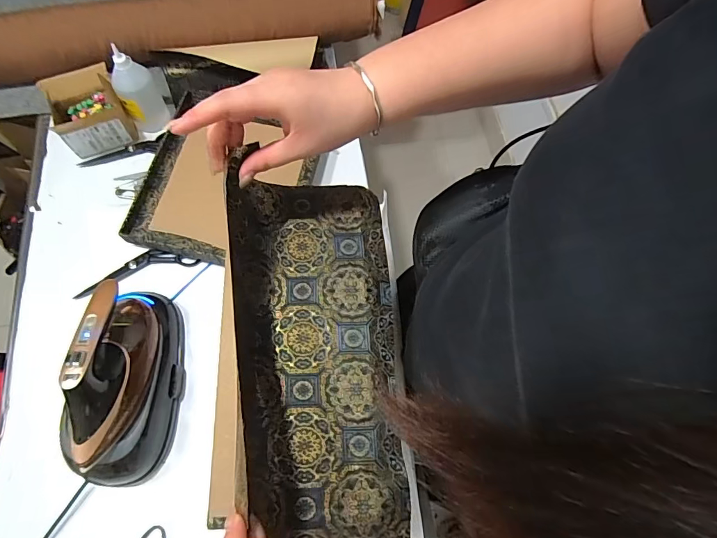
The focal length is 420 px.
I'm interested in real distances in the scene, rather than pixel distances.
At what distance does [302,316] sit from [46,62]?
0.906 metres

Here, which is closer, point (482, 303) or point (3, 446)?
point (482, 303)

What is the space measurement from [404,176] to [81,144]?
65.6 centimetres

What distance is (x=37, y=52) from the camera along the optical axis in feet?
2.715

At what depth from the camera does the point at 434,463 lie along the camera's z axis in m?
0.237

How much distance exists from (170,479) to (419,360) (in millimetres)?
513

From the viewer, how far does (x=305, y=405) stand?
0.386 m

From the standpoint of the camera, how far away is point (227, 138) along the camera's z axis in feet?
1.150

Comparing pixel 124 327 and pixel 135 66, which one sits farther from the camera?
pixel 135 66

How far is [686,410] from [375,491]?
0.873ft

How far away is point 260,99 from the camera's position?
1.041ft

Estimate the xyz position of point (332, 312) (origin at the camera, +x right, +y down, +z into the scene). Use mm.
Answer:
(-28, 43, 417)

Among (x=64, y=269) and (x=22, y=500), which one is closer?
(x=22, y=500)

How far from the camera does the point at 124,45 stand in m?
0.835

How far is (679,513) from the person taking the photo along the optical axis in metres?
0.152

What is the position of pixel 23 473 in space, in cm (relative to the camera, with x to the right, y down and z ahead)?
(-53.1, 32.3, 62.9)

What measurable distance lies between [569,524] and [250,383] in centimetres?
27.4

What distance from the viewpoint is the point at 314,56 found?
3.111 feet

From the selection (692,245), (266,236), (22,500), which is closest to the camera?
(692,245)

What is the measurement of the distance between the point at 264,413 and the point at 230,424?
1.28 inches

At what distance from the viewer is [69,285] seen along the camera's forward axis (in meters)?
0.737

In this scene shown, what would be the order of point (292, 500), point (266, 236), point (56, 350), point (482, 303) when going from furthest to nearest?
point (56, 350) > point (266, 236) > point (292, 500) > point (482, 303)

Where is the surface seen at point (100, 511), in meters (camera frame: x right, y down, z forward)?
(-0.403, 0.376, 0.631)
